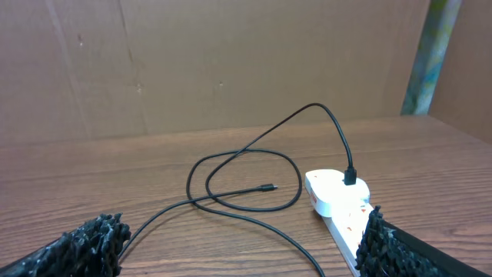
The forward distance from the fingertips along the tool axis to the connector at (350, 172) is 8 in.
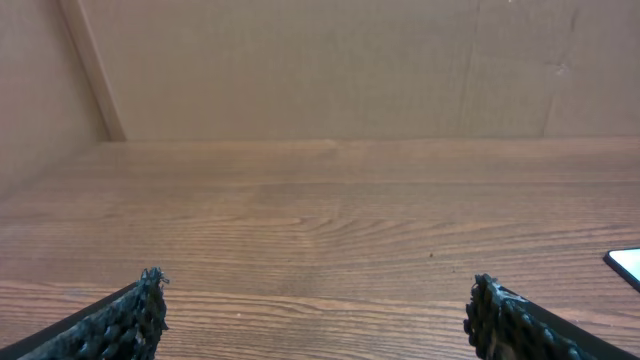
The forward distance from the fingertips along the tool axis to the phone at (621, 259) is 7 in.
